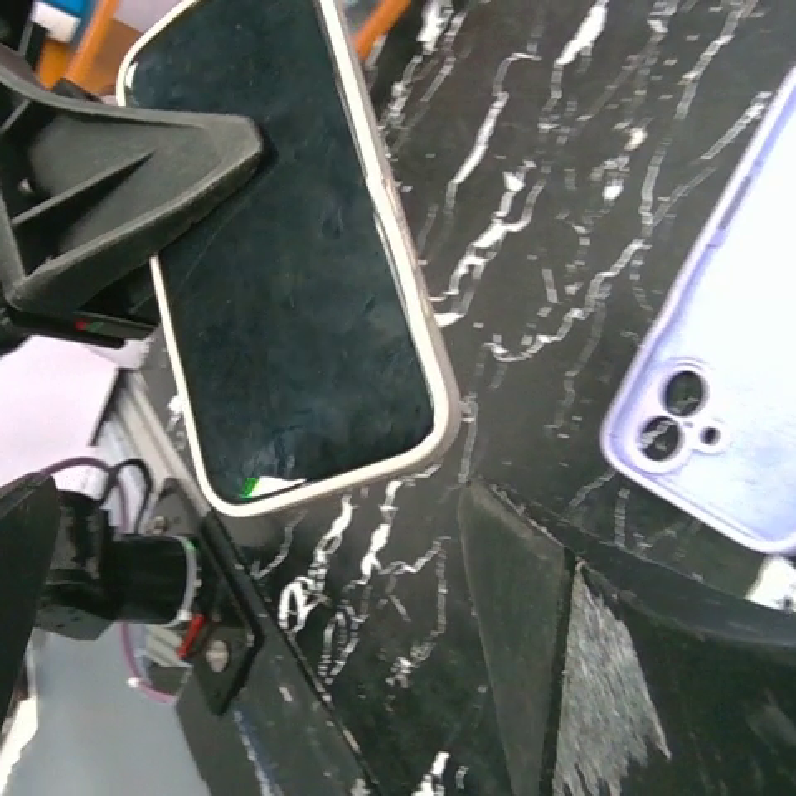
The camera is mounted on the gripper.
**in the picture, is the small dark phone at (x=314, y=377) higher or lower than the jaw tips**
In the picture, the small dark phone at (x=314, y=377) appears higher than the jaw tips.

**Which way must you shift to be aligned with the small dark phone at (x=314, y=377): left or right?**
It's right for the small dark phone at (x=314, y=377).

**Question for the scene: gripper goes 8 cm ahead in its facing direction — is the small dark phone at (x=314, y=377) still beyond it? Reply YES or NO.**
NO

